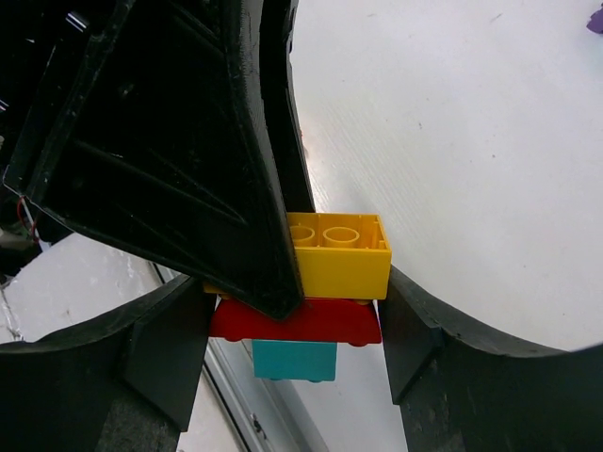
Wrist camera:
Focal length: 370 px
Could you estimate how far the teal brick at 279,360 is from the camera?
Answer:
It's 13.8 cm away.
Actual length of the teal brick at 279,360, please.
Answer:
I make the teal brick at 279,360 about 3.1 cm.
